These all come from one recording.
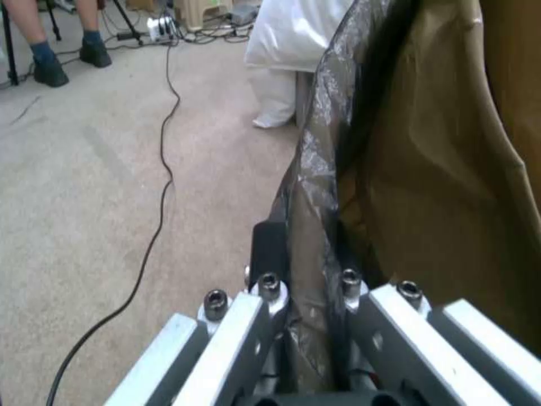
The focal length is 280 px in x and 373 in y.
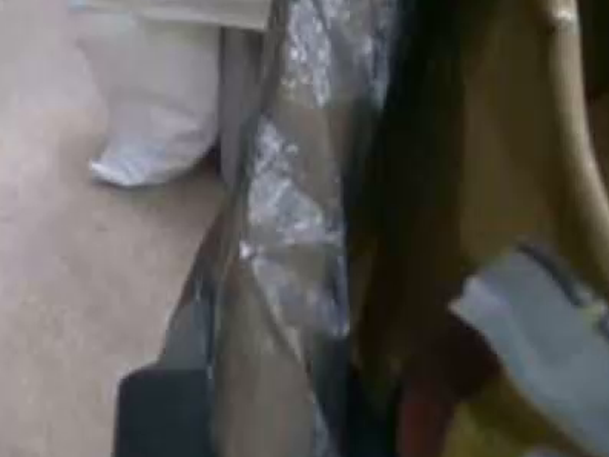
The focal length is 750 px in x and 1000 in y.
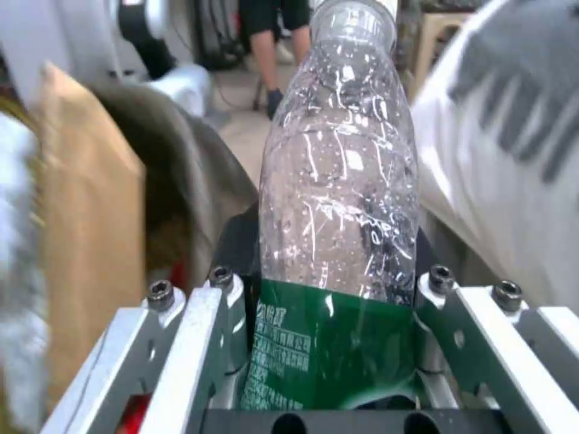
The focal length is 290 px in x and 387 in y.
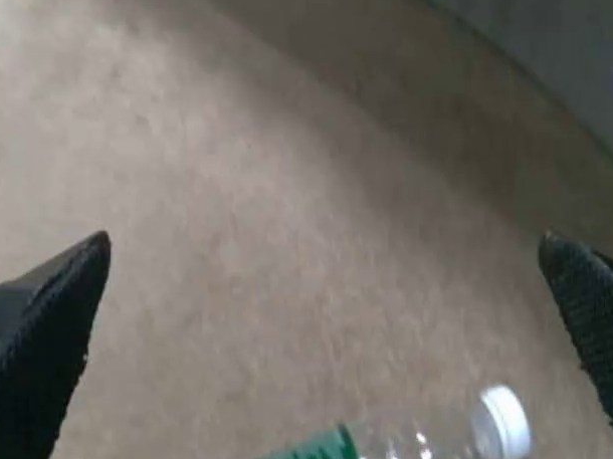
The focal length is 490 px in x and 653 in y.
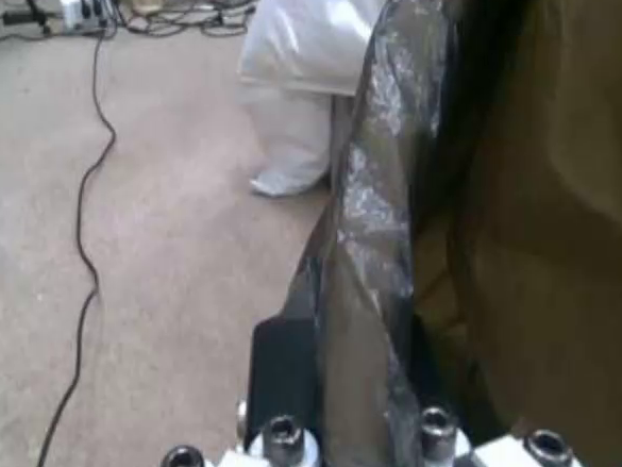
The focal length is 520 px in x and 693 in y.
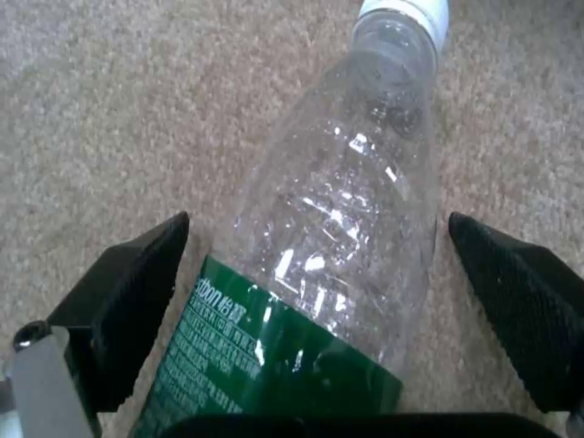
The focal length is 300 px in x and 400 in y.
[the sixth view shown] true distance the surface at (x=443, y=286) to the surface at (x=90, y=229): 6 inches.
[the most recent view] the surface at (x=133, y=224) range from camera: 5 inches.
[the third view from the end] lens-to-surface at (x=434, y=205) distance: 15 inches.
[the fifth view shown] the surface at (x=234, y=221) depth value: 41 inches.
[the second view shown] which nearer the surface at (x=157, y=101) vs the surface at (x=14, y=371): The surface at (x=14, y=371).
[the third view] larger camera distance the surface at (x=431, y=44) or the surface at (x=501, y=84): The surface at (x=431, y=44).
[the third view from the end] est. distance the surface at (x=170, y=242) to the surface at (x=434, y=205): 8 inches.
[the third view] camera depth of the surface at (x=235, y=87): 96 inches.
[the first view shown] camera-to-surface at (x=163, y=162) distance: 38 inches.
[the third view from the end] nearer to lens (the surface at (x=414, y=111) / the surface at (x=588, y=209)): The surface at (x=588, y=209).
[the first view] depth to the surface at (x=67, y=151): 40 inches.
